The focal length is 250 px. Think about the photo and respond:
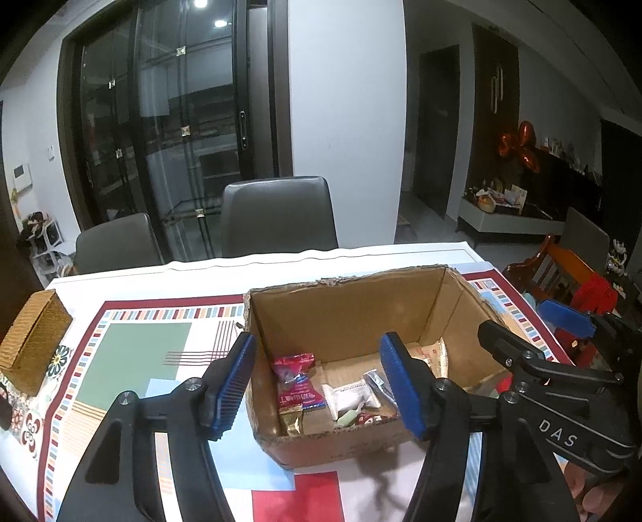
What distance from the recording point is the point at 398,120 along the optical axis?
3.406ft

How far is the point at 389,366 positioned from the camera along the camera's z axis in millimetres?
102

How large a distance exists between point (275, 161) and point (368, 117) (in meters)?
0.52

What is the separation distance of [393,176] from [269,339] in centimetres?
121.3

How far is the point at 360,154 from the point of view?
3.732ft

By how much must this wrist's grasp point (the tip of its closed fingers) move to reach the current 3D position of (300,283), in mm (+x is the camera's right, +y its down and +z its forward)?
(-17, -24, 109)

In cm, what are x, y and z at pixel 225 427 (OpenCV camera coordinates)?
(-3.2, 5.4, 7.0)

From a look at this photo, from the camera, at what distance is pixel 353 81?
0.91 meters

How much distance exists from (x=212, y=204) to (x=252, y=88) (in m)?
0.71

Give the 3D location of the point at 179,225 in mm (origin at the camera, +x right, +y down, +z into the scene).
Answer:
(-886, -301, 1381)

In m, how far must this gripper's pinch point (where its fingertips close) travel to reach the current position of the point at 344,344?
0.19

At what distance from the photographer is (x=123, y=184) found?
1157mm

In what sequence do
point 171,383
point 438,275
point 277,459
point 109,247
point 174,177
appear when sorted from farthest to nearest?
point 174,177, point 109,247, point 171,383, point 438,275, point 277,459

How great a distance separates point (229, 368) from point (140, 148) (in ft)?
5.18

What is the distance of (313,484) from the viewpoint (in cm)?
19.3

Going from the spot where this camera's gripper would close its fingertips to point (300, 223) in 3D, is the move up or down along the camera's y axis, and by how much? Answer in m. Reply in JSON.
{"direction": "up", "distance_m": 0.198}

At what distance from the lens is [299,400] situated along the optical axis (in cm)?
26.0

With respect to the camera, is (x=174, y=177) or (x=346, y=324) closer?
(x=346, y=324)

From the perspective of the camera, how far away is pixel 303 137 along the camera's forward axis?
1.06m

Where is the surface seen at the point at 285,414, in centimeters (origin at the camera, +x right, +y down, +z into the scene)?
(-3.7, 16.3, 25.1)

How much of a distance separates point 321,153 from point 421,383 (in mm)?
1213

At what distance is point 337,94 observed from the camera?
3.099 ft

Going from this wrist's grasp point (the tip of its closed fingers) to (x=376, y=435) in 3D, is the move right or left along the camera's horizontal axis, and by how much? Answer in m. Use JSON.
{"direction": "right", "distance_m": 0.044}

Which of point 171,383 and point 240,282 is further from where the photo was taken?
point 240,282

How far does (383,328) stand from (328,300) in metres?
0.10

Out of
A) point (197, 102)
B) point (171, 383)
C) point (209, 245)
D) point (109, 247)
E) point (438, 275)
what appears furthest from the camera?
point (209, 245)

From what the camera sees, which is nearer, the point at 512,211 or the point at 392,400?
the point at 392,400
